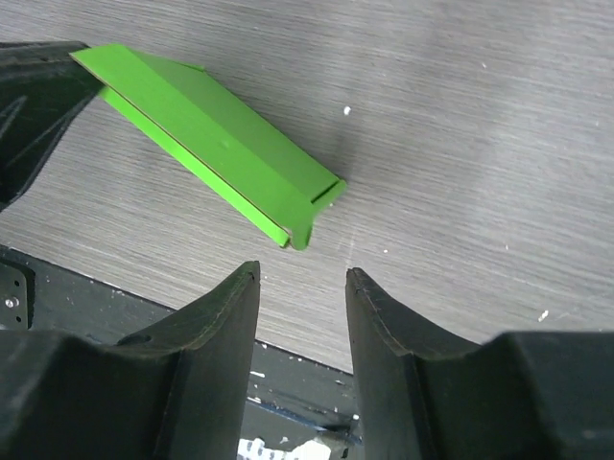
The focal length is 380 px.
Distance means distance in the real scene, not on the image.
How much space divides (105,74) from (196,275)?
17.4 cm

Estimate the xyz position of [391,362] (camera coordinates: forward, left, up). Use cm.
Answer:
(6.6, -1.5, -2.3)

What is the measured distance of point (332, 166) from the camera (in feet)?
0.818

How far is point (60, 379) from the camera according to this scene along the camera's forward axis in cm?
3.4

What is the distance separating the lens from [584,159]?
21.3 cm

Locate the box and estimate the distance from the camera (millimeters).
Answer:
(222, 144), 181 millimeters

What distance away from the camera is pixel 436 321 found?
26.4cm

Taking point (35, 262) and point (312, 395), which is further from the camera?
point (35, 262)

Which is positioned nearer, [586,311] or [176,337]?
[176,337]

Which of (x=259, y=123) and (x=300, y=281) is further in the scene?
(x=300, y=281)

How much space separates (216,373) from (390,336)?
37 mm

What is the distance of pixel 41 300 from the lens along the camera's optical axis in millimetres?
354

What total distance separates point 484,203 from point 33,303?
40.3cm

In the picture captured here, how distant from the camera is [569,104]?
0.207 meters

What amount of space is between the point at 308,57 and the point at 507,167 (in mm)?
139

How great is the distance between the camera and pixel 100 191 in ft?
0.988

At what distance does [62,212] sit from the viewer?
1.040ft

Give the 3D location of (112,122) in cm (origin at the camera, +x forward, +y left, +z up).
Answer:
(27.9, 14.7, 8.1)
